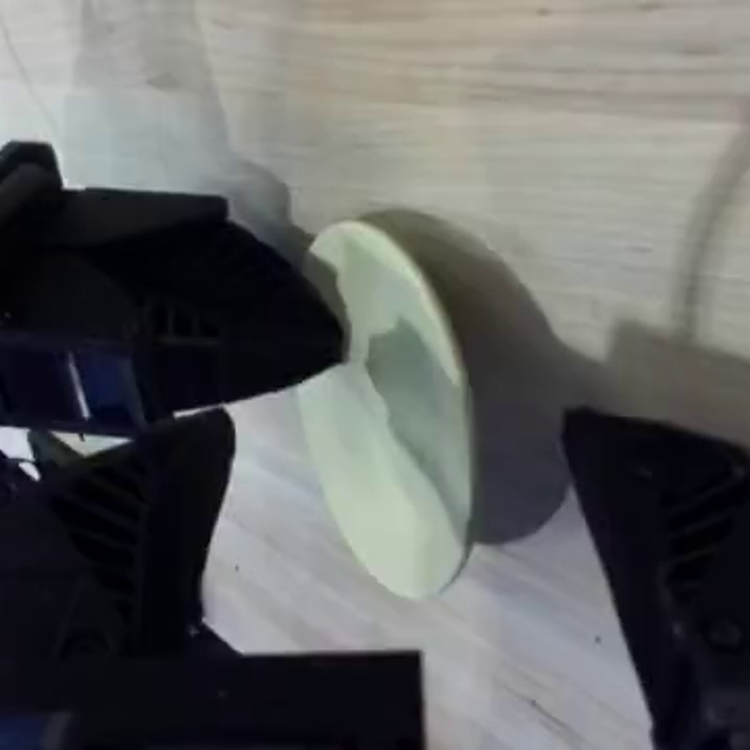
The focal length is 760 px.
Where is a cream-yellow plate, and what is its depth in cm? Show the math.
Location: (388, 419)
Edges: (344, 224), (429, 592)
Size in pixels = √((429 − 344)² + (592 − 224)²) = 378 px
Physical size ≈ 10.9 cm
Depth = focal length × physical size / size in pixels = 760 × 10.9 / 378 = 21.9 cm
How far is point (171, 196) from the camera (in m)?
0.265
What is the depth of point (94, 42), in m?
0.314
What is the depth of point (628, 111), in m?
0.166
